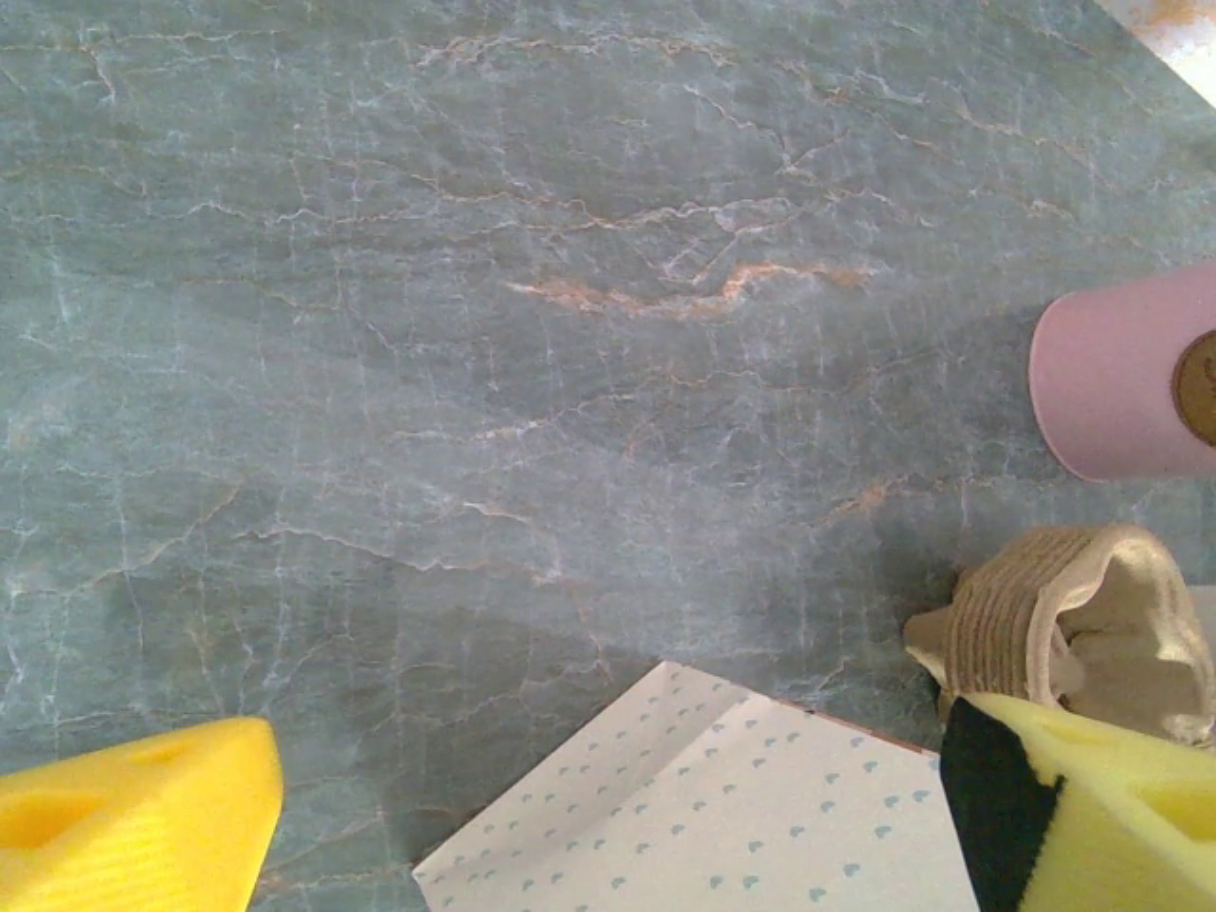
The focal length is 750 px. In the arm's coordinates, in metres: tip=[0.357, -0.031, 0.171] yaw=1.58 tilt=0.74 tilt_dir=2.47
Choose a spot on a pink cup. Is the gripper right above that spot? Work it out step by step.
Pink cup: at (1108, 346)
Spot straight below the gripper: (362, 619)
Gap right in the picture ≈ 0.336 m
Gap up in the picture ≈ 0.111 m
Picture right, in the arm's axes = (cos(yaw), sin(yaw)) = (cos(1.58), sin(1.58)) = (-0.009, 1.000)
Picture up, in the arm's axes = (-sin(yaw), cos(yaw)) = (-1.000, -0.009)
Move = gap right × picture right + gap up × picture up = 0.336 × (-0.009, 1.000) + 0.111 × (-1.000, -0.009) = (-0.114, 0.335) m
Target = tip + move = (0.357, -0.031) + (-0.114, 0.335) = (0.243, 0.304) m
Distance to move = √((-0.114)² + 0.335²) = 0.354 m
Lined up (within 0.02 m)? 0.354 ≥ 0.02, so no
